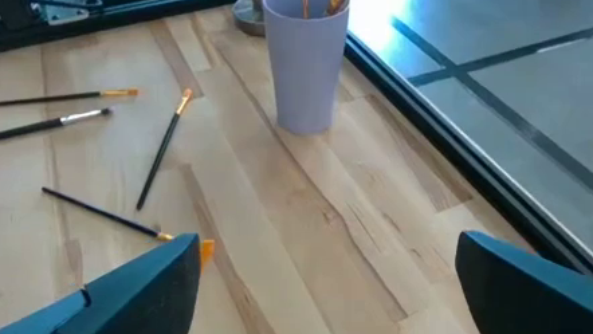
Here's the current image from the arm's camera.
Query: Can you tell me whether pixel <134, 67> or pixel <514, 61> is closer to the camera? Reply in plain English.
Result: Pixel <134, 67> is nearer the lens.
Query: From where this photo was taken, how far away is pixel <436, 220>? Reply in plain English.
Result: Maybe 374 millimetres.
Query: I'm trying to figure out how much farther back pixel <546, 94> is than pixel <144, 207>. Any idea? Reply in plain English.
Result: Around 1533 millimetres, I think.
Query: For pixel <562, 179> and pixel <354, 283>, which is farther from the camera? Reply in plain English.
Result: My answer is pixel <562, 179>.
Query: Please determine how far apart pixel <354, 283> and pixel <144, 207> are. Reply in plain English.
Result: My estimate is 194 millimetres.
